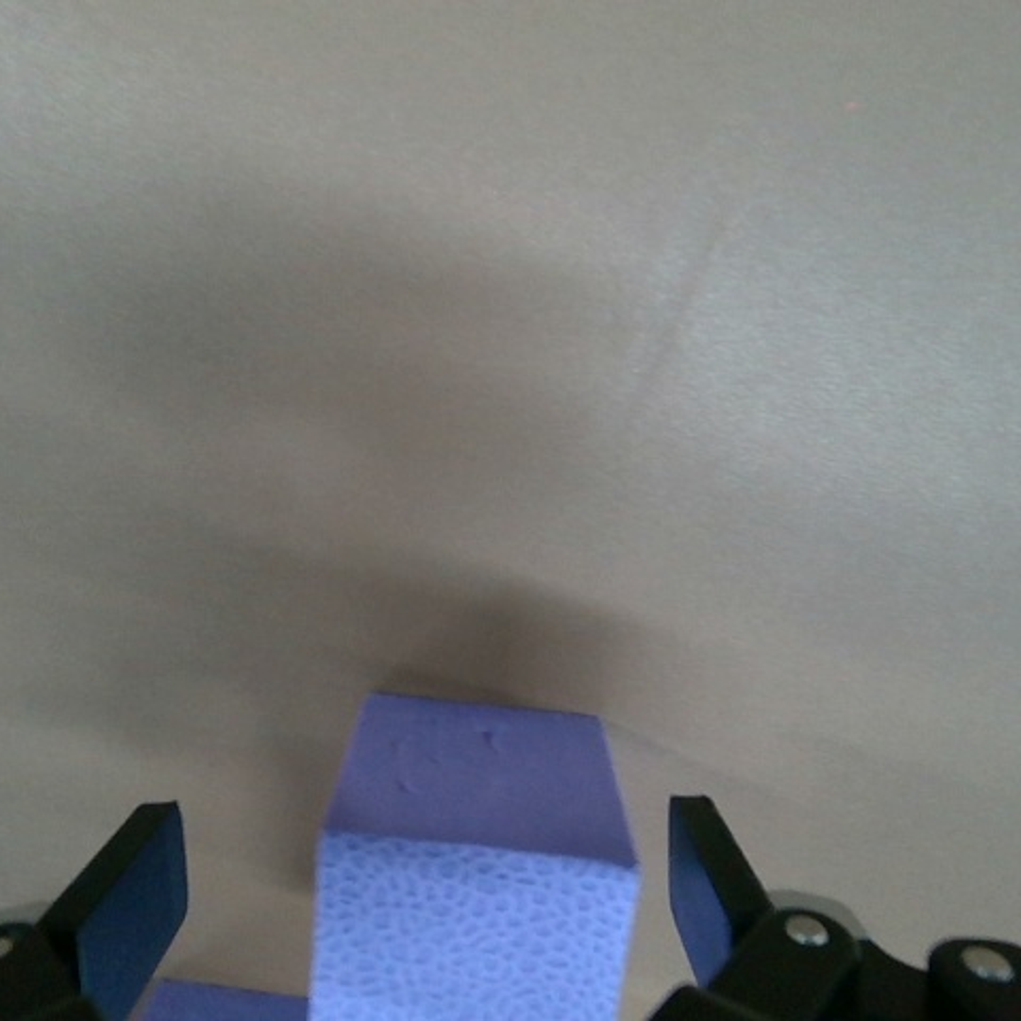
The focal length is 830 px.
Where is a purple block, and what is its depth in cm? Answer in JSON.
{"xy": [479, 860], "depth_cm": 15.6}
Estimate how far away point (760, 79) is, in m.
0.172
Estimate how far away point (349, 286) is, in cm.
18.6
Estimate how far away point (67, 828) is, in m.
0.222
